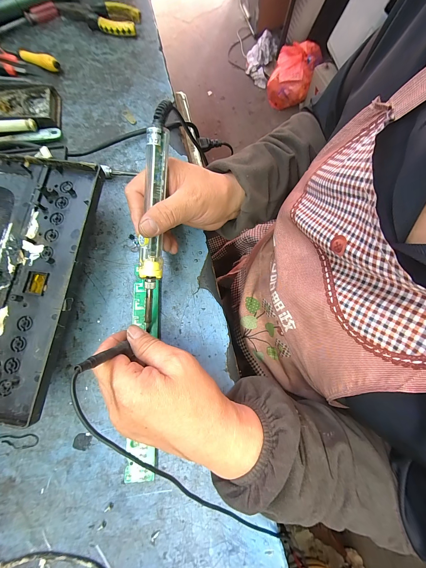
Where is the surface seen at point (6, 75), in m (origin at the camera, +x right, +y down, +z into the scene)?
(-0.347, -0.349, 0.388)

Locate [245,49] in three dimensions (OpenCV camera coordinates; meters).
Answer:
(0.220, -1.565, 1.540)

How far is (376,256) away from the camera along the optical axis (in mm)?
151

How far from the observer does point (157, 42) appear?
40.1 centimetres

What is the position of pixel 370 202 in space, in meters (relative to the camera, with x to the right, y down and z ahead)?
(0.106, -0.055, 0.155)

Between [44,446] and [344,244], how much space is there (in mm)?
374

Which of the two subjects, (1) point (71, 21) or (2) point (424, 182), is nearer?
(2) point (424, 182)

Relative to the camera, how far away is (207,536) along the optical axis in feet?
0.789

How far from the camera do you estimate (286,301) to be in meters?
0.266

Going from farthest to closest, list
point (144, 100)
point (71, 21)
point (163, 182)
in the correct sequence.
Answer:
1. point (71, 21)
2. point (144, 100)
3. point (163, 182)

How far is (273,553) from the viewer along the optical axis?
0.766ft

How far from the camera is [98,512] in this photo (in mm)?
248

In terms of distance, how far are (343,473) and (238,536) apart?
0.431 feet

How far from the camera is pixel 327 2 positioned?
1.120m

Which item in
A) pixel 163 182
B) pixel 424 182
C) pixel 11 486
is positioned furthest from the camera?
pixel 11 486

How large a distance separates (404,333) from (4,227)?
0.400 meters

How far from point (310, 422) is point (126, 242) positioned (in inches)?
11.80

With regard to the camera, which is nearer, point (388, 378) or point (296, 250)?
point (388, 378)

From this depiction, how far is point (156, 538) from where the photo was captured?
23.9cm

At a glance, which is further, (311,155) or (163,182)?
(311,155)

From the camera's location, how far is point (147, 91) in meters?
0.372

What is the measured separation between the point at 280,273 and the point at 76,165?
0.275 metres

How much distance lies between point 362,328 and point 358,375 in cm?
4.5
